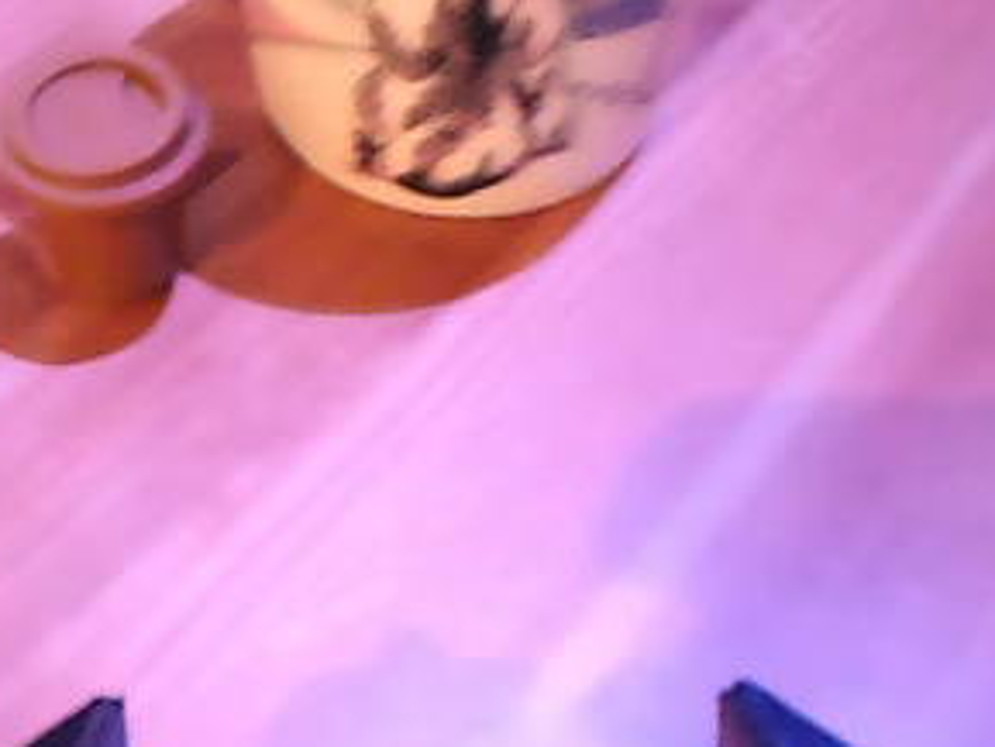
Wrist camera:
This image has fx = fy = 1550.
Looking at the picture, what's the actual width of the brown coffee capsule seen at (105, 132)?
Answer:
~2.6 cm
